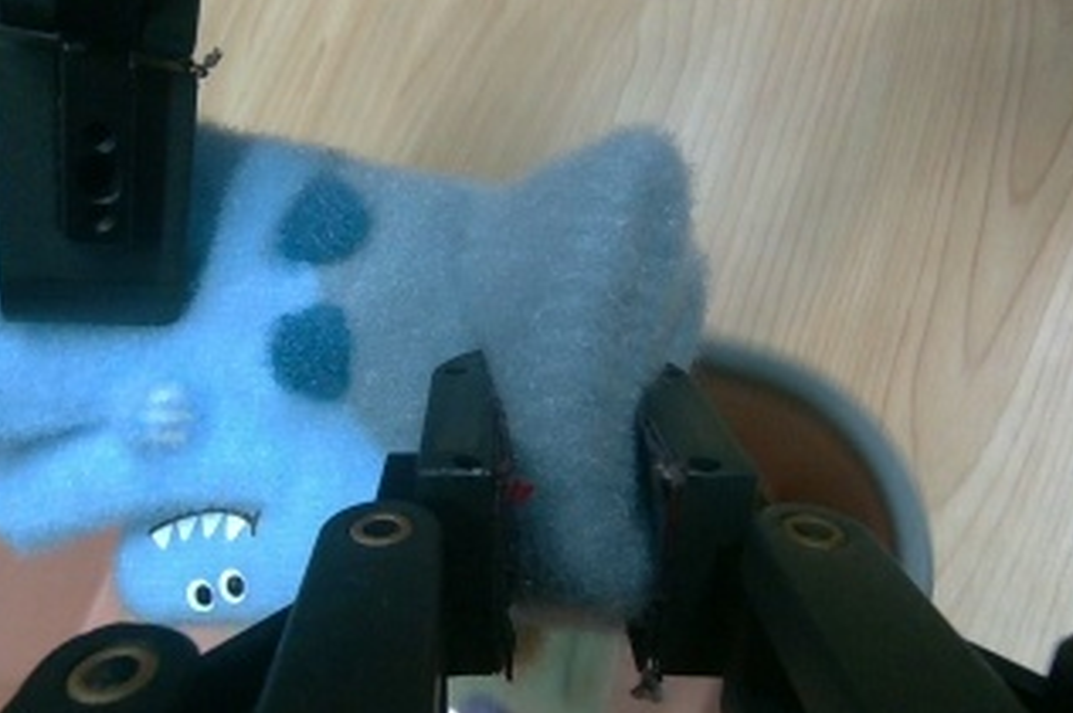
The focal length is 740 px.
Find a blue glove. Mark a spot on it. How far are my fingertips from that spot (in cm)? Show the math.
Where the fingertips would meet: pixel (548, 440), depth ≈ 11.4 cm
Blue glove: pixel (198, 432), depth ≈ 11.9 cm
Forward = object depth - fingertip depth = 11.9 - 11.4 = 0.5 cm
Right of the fingertips ≈ -5.6 cm
Down from the fingertips ≈ -0.1 cm
Straight-line distance = √(forward² + right² + down²) = √(0.5² + (-5.6)² + (-0.1)²) = 5.6 cm
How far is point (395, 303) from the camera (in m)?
0.101
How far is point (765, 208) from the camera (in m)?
0.231
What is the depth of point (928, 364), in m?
0.200
